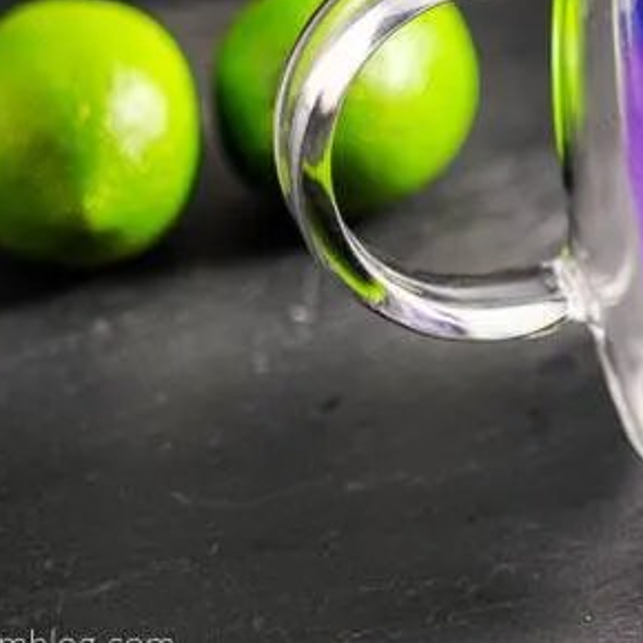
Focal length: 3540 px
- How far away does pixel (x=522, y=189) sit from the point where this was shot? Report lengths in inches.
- approximately 24.5 inches
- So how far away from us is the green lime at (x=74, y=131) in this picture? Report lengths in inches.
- approximately 22.5 inches
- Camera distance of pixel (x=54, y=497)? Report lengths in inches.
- approximately 21.2 inches
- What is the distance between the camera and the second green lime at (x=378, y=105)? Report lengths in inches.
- approximately 23.2 inches
